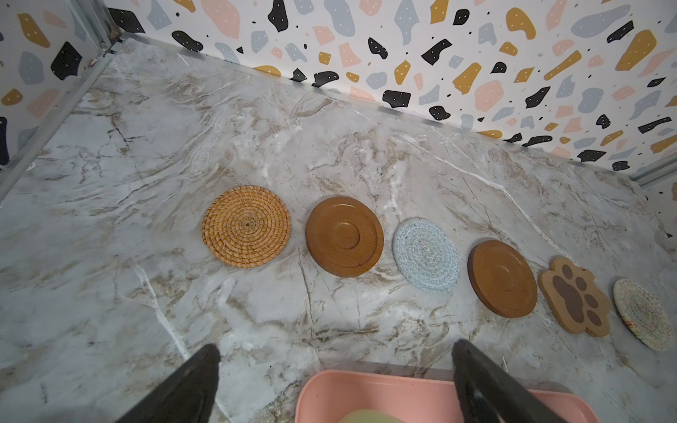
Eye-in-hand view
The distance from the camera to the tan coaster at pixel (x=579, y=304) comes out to 371 mm.
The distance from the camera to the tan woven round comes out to 305 mm.
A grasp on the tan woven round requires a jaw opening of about 104 mm.
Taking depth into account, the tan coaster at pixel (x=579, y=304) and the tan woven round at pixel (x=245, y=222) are 517 mm apart.
